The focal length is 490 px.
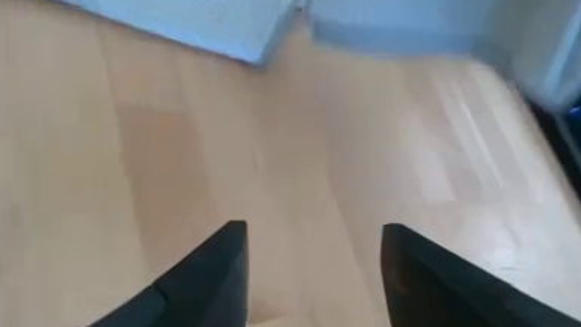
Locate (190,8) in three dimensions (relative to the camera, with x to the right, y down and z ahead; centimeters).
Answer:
(-6.7, -10.4, 32.7)

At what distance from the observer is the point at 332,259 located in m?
0.311

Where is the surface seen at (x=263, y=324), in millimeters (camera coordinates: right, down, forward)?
(-15, 86, 262)

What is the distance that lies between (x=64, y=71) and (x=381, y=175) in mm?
232

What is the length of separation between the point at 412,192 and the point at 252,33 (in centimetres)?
17.4

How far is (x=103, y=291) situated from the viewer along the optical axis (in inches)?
8.75

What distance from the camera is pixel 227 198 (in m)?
0.285

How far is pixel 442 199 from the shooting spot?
0.412 meters

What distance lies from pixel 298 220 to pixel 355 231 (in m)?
0.048

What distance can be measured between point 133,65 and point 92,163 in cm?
7.2

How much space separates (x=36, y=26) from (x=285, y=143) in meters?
0.164

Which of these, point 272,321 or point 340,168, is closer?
point 272,321

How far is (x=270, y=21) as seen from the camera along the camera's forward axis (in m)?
0.370

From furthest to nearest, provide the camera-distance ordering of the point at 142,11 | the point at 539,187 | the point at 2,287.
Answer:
the point at 539,187 → the point at 142,11 → the point at 2,287

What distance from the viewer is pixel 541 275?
449mm

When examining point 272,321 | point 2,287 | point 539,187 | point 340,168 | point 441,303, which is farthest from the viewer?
point 539,187

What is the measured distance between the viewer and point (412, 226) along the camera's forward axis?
373 mm

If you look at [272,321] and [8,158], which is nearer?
[8,158]

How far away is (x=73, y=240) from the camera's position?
0.224 m

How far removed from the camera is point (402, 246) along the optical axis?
0.092 metres

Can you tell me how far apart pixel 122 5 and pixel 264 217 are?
0.509 feet

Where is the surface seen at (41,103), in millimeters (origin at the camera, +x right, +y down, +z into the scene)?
(-126, -31, 245)

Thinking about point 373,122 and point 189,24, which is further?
point 373,122
